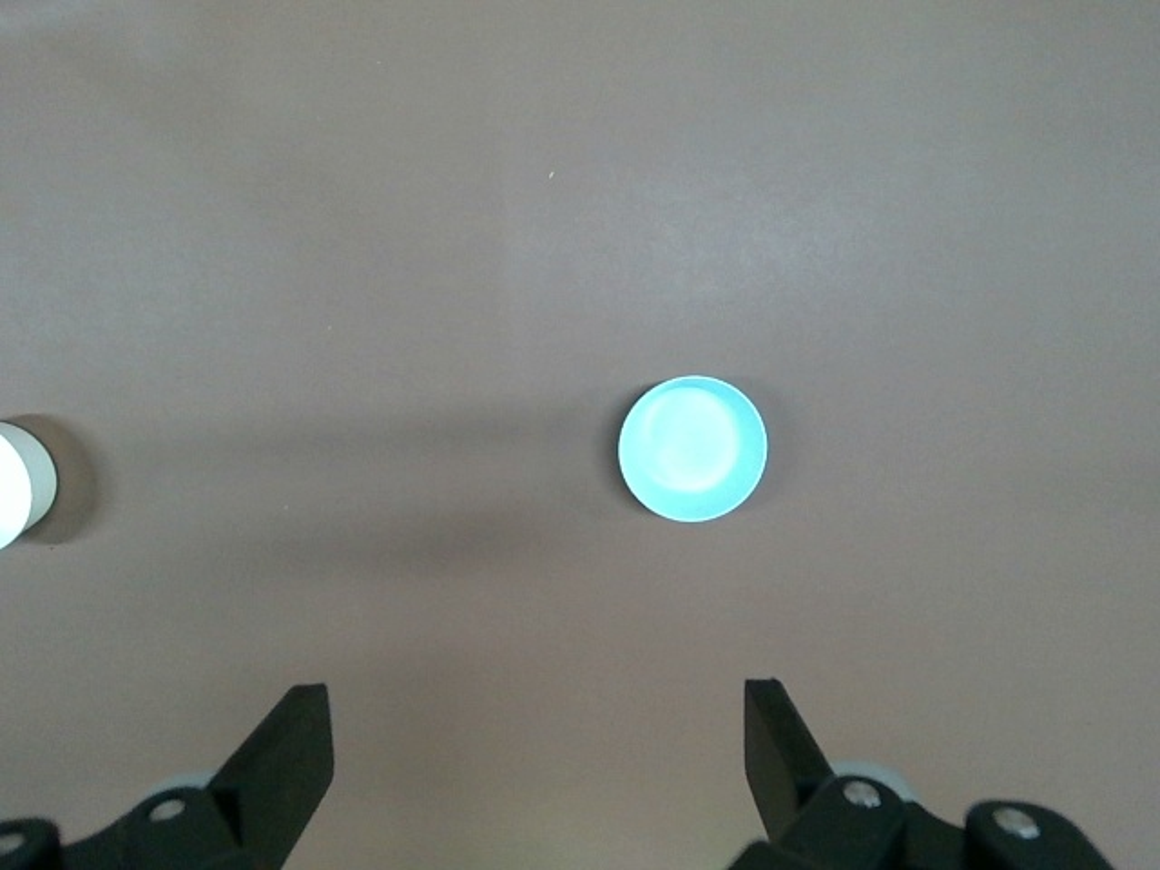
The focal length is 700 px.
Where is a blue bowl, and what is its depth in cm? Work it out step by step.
Location: (695, 444)
Edges: (618, 448), (767, 448)
Apparent size = 767 - 618 = 149 px
Physical size: about 12.4 cm
Distance from the camera = focal length * physical size / apparent size = 700 * 12.4 / 149 = 58.3 cm
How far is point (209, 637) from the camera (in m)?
0.650
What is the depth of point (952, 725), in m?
0.652
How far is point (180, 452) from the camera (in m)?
0.624
